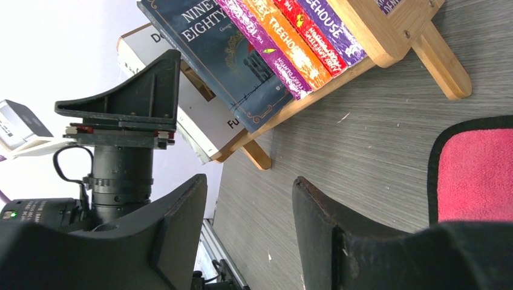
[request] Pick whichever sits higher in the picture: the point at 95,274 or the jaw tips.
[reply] In the picture, the jaw tips appear higher than the point at 95,274.
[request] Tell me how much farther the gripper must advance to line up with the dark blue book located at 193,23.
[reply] 23.6 cm in the pointing direction.
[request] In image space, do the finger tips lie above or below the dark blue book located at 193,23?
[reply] The finger tips appear below the dark blue book located at 193,23 in the frame.
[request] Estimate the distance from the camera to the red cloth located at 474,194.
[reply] It's 21.2 cm away.
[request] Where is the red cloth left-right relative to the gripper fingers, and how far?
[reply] From here, 18.5 cm right.
